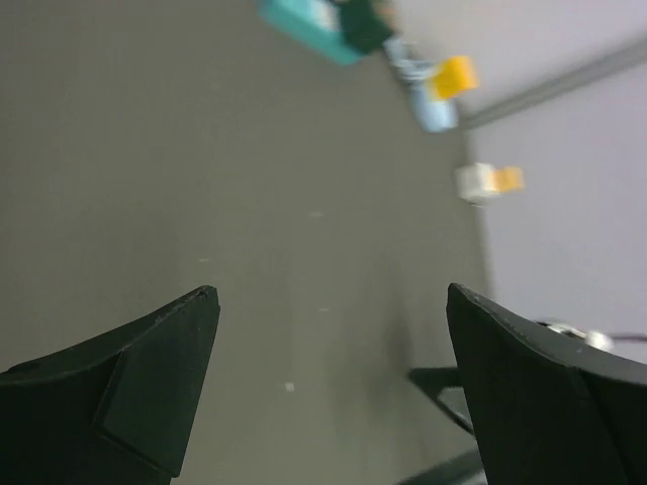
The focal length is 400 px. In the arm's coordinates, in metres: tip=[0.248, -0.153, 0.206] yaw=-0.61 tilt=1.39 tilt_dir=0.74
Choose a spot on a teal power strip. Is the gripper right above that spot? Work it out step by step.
Teal power strip: pixel (308, 20)
Going straight down, the gripper lands at: (119, 345)
Offset right in the picture ~ 0.115 m
Offset up in the picture ~ 0.391 m
Picture right, in the arm's axes = (cos(yaw), sin(yaw)) = (cos(-0.61), sin(-0.61)) = (0.820, -0.573)
Picture up, in the arm's axes = (-sin(yaw), cos(yaw)) = (0.573, 0.820)
Move = offset right * picture right + offset up * picture up = 0.115 * (0.820, -0.573) + 0.391 * (0.573, 0.820) = (0.318, 0.255) m
New position = tip + move = (0.248, -0.153) + (0.318, 0.255) = (0.566, 0.102) m
Length of the move = sqrt(0.318**2 + 0.255**2) = 0.408 m
Lined up (within 0.02 m)? 0.408 >= 0.02, so no
